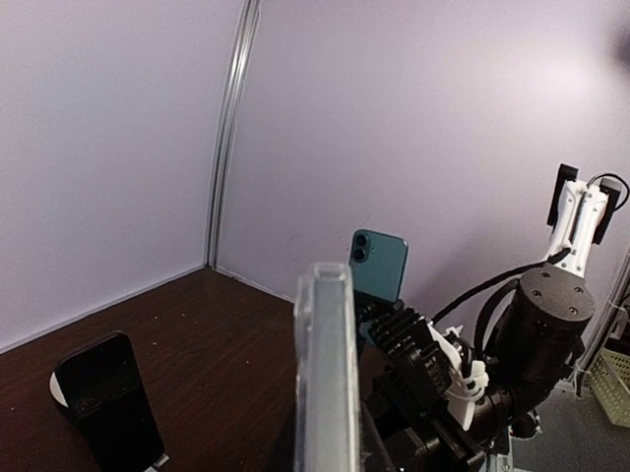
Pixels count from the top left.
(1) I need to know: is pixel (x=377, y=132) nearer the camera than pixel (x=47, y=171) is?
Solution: no
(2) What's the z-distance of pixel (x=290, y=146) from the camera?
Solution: In this image, the depth of pixel (x=290, y=146) is roughly 77.3 centimetres.
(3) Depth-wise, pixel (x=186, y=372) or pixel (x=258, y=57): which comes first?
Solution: Pixel (x=186, y=372) and pixel (x=258, y=57) differ in depth, and the closer of them is pixel (x=186, y=372).
